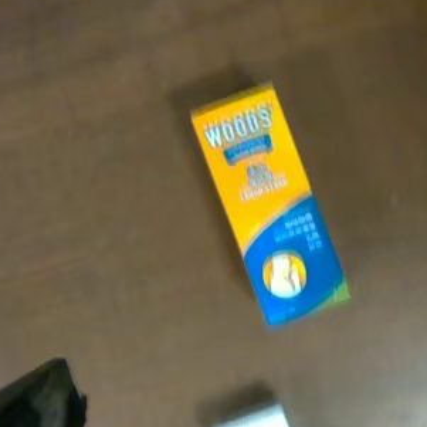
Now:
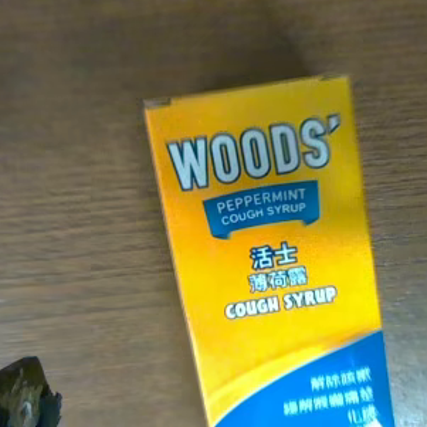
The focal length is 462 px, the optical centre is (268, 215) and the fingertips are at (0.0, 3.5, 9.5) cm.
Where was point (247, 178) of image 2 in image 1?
[239, 138]
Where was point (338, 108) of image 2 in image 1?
[271, 102]
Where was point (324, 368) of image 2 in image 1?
[290, 216]
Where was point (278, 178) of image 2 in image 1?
[252, 135]
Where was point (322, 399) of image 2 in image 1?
[292, 231]
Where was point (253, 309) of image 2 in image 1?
[252, 195]
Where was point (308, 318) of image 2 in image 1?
[278, 194]
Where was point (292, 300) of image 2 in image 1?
[269, 187]
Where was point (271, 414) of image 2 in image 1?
[270, 242]
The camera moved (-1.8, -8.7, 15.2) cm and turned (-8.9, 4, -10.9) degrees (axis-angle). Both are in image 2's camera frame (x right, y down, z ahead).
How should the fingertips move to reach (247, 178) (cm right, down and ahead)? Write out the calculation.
Match in image 1: (239, 138)
Lens distortion: small
Corrected for the turn = (239, 138) rotated by (8.9, -4, 10.9) degrees = (228, 54)
Disparity in y = 54 - 178 = -124 px
Pixels from centre = 54 - 215 = -161 px
Depth = (focal length · move down - pixels from centre · move ahead) / disparity = (462 · (-8.7) - (-161) · 15.2) / (-124) = (-4019.4 - (-2447.2)) / (-124) = -1572.2 / (-124) = 12.7 cm
Right of the camera = (x - centre x) · depth / focal length = (247 - 268) · 12.7 / 462 = -0.6 cm
Down from the camera = (y - centre y) · depth / focal length = (178 - 215) · 12.7 / 462 = -1.0 cm
From the fingertips = (right, down, depth) - fingertips = (-0.6, -1.0, 12.7) - (0.0, 3.5, 9.5) = (-0.6, -4.5, 3.2) cm
Between the fingers? no
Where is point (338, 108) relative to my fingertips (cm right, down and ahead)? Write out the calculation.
Match in image 1: (271, 102)
Lens distortion: small
Corrected for the turn = (271, 102) rotated by (8.9, -4, 10.9) degrees = (268, 22)
Disparity in y = 22 - 108 = -86 px
Pixels from centre = 22 - 215 = -193 px
Depth = (focal length · move down - pixels from centre · move ahead) / disparity = (462 · (-8.7) - (-193) · 15.2) / (-86) = (-4019.4 - (-2933.6)) / (-86) = -1085.8 / (-86) = 12.6 cm
Right of the camera = (x - centre x) · depth / focal length = (338 - 268) · 12.6 / 462 = 1.9 cm
Down from the camera = (y - centre y) · depth / focal length = (108 - 215) · 12.6 / 462 = -2.9 cm
From the fingertips = (right, down, depth) - fingertips = (1.9, -2.9, 12.6) - (0.0, 3.5, 9.5) = (1.9, -6.4, 3.1) cm
Between the fingers? no
